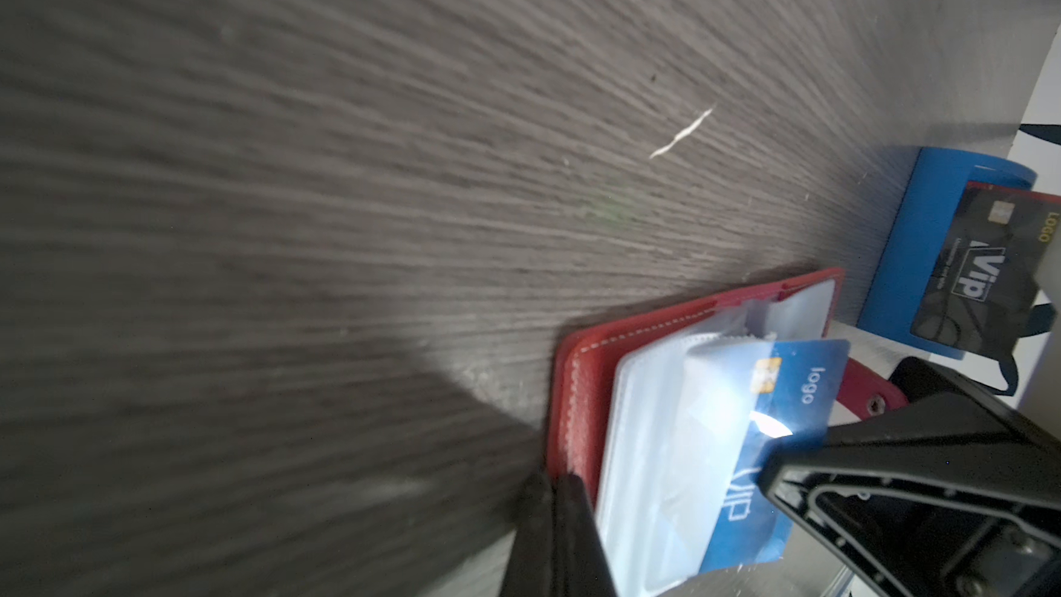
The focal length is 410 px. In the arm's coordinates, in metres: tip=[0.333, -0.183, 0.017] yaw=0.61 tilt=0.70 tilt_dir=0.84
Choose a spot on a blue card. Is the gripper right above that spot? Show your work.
Blue card: at (792, 362)
Where the gripper would land: (540, 504)
Offset right in the picture: about 0.071 m
Offset up in the picture: about 0.020 m
Picture right, in the arm's axes = (cos(yaw), sin(yaw)) = (cos(0.61), sin(0.61)) = (0.820, 0.573)
Picture up, in the arm's axes = (-sin(yaw), cos(yaw)) = (-0.573, 0.820)
Move = offset right * picture right + offset up * picture up = 0.071 * (0.820, 0.573) + 0.020 * (-0.573, 0.820) = (0.047, 0.057) m
New position = tip + move = (0.333, -0.183) + (0.047, 0.057) = (0.380, -0.126) m
Distance to move = sqrt(0.047^2 + 0.057^2) = 0.074 m
Lined up (within 0.02 m)? 0.074 >= 0.02, so no
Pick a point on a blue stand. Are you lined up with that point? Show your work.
Blue stand: at (913, 248)
Where the gripper would land: (540, 504)
Offset right in the picture: about 0.252 m
Offset up in the picture: about 0.019 m
Picture right, in the arm's axes = (cos(yaw), sin(yaw)) = (cos(0.61), sin(0.61)) = (0.820, 0.573)
Picture up, in the arm's axes = (-sin(yaw), cos(yaw)) = (-0.573, 0.820)
Move = offset right * picture right + offset up * picture up = 0.252 * (0.820, 0.573) + 0.019 * (-0.573, 0.820) = (0.196, 0.160) m
New position = tip + move = (0.333, -0.183) + (0.196, 0.160) = (0.529, -0.023) m
Distance to move = sqrt(0.196^2 + 0.160^2) = 0.253 m
Lined up (within 0.02 m)? 0.253 >= 0.02, so no
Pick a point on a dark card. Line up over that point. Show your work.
Dark card: at (974, 274)
Where the gripper would land: (540, 504)
Offset right in the picture: about 0.266 m
Offset up in the picture: about 0.008 m
Picture right, in the arm's axes = (cos(yaw), sin(yaw)) = (cos(0.61), sin(0.61)) = (0.820, 0.573)
Picture up, in the arm's axes = (-sin(yaw), cos(yaw)) = (-0.573, 0.820)
Move = offset right * picture right + offset up * picture up = 0.266 * (0.820, 0.573) + 0.008 * (-0.573, 0.820) = (0.214, 0.159) m
New position = tip + move = (0.333, -0.183) + (0.214, 0.159) = (0.547, -0.024) m
Distance to move = sqrt(0.214^2 + 0.159^2) = 0.267 m
Lined up to begin with (within 0.02 m)? 0.267 >= 0.02, so no
